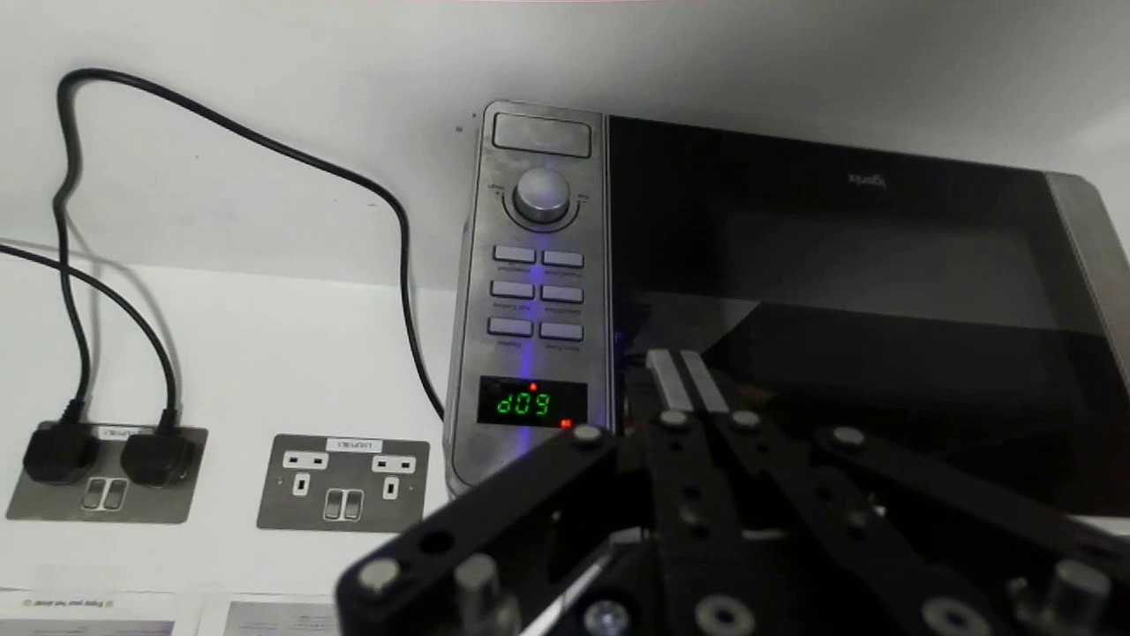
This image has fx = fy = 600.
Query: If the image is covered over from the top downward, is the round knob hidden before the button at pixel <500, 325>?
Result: Yes
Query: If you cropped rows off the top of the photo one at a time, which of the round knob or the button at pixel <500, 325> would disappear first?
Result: The round knob
